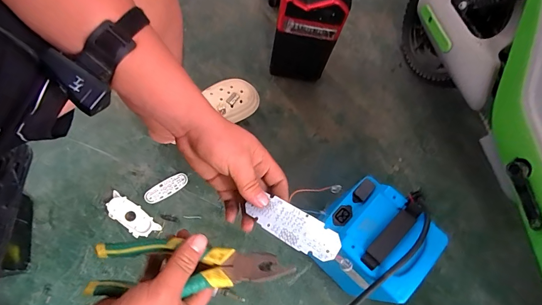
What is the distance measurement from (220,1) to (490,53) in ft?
2.575

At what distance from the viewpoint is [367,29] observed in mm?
1113

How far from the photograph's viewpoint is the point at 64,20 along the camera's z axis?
0.968 ft

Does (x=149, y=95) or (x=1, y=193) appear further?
(x=1, y=193)

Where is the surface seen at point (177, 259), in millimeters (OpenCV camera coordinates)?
(-86, 98, 290)

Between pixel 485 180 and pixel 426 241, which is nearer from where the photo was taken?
pixel 426 241

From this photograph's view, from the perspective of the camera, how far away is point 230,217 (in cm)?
36.2

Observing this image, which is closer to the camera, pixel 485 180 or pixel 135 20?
pixel 135 20

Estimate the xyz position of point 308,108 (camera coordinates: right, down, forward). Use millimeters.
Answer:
(111, -133, 958)

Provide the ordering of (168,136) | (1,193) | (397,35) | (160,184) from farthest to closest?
(397,35) > (160,184) > (168,136) > (1,193)

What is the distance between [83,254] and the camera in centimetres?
74.3

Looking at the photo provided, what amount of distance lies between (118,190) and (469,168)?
3.127 ft

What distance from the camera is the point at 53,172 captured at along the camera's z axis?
80.2cm

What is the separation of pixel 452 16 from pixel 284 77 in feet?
1.483

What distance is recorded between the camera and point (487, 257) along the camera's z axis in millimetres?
790

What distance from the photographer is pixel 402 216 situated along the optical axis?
1.913 ft

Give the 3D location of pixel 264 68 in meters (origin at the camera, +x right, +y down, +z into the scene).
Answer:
(-0.021, -0.256, 0.966)

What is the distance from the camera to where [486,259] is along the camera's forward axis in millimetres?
790

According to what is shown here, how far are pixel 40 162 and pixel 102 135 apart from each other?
163mm

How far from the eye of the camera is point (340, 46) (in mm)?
1043

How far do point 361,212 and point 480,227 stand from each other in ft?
1.669

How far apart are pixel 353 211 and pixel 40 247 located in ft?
2.363

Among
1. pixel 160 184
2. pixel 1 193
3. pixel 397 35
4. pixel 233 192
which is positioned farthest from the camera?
pixel 397 35
